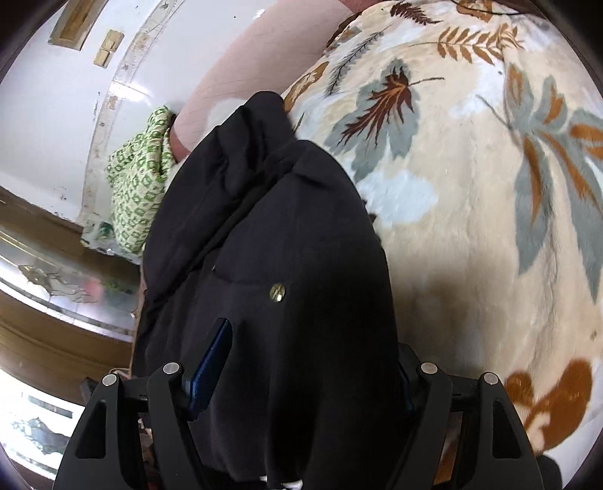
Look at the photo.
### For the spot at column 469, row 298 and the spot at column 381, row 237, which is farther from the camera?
The spot at column 381, row 237.

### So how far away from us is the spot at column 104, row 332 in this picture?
861 mm.

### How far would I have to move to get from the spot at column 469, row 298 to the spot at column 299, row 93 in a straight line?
422 mm.

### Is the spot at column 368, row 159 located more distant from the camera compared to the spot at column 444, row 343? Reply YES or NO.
YES.

